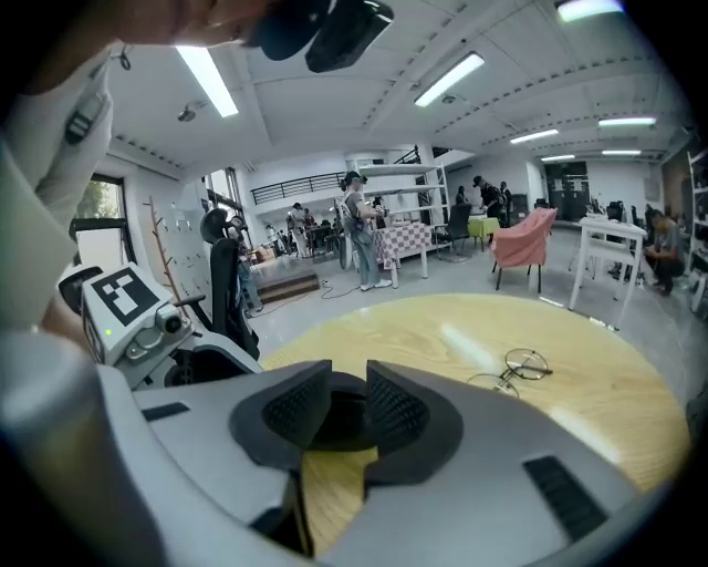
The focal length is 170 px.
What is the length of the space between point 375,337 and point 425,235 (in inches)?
83.20

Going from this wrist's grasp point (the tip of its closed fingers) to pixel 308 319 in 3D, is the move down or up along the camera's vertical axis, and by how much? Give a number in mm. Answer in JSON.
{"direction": "down", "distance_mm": 427}

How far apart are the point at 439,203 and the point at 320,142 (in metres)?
2.902

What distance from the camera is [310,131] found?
2400 millimetres

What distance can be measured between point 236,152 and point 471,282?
14.122 feet

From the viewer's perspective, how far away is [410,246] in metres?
2.037

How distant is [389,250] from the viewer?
1.997 m

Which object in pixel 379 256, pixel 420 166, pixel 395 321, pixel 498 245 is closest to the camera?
pixel 395 321

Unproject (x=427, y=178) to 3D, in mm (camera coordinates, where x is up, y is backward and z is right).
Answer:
(2337, -3309, 1776)

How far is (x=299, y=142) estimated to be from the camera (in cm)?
260.9

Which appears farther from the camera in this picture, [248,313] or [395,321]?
[248,313]

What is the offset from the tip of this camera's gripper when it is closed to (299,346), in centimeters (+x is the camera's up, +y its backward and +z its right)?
(-6.6, -17.1, -8.5)

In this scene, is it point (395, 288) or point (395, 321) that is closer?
point (395, 321)

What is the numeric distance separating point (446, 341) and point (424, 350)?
39 mm

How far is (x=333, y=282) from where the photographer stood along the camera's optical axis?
9.450 feet

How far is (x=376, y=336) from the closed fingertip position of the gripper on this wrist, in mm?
177

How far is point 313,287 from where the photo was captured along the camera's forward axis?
9.158ft

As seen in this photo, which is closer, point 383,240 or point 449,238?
point 383,240

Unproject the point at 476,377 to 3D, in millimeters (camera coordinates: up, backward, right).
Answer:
(-115, -152, 148)

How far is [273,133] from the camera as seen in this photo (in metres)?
2.191

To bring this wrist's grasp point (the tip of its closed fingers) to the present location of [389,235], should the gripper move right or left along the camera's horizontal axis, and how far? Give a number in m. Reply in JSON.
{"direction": "right", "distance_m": 0.480}

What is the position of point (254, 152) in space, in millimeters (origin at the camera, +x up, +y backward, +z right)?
(2392, -2408, -1800)

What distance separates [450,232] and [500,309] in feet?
9.191

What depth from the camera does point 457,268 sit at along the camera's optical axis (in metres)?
2.353

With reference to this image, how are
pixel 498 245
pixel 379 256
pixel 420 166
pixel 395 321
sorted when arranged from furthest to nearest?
pixel 420 166 > pixel 379 256 > pixel 498 245 > pixel 395 321

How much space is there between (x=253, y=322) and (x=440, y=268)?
9.704ft

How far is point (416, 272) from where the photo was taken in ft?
8.328
